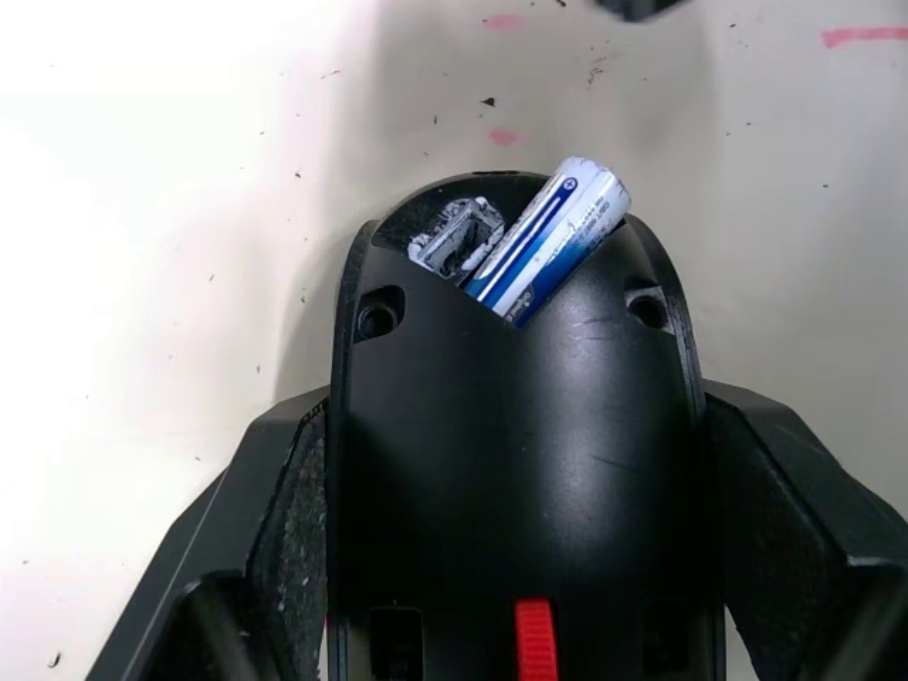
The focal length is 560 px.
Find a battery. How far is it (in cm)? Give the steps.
Pixel: (582, 205)
Edges: (495, 311), (610, 169)
Size in pixels = √((610 − 495)² + (311 − 169)²) = 183 px
Physical size ≈ 3.1 cm
Depth = focal length × physical size ÷ size in pixels = 560 × 3.1 ÷ 183 = 9.5 cm
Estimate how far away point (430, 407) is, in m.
0.080
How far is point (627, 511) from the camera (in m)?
0.076
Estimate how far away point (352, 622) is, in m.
0.075
